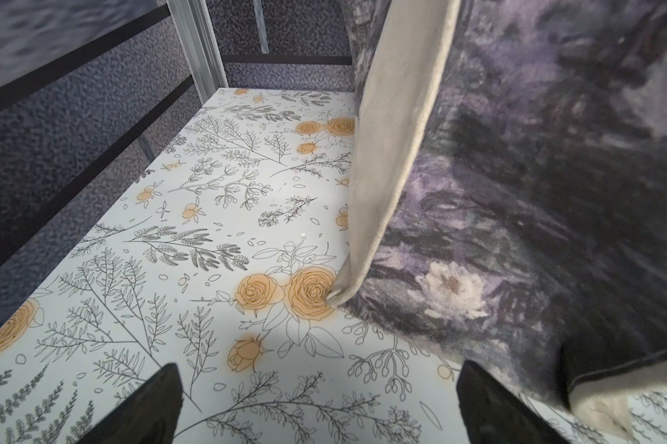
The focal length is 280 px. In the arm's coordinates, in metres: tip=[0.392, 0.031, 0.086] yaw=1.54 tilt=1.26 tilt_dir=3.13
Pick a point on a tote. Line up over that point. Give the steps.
Tote: at (518, 182)
Where the gripper would land: (325, 424)
Offset right in the image ≈ 0.091 m
Offset up in the image ≈ 0.066 m
Image right, in the arm's axes = (cos(yaw), sin(yaw)) = (cos(1.54), sin(1.54)) = (0.031, 1.000)
Image up, in the arm's axes = (-sin(yaw), cos(yaw)) = (-1.000, 0.031)
Move = offset right × image right + offset up × image up = 0.091 × (0.031, 1.000) + 0.066 × (-1.000, 0.031) = (-0.063, 0.093) m
New position = tip + move = (0.392, 0.031) + (-0.063, 0.093) = (0.329, 0.124) m
Length of the move = √((-0.063)² + 0.093²) = 0.112 m
Already lined up (within 0.02 m)? 0.112 ≥ 0.02, so no
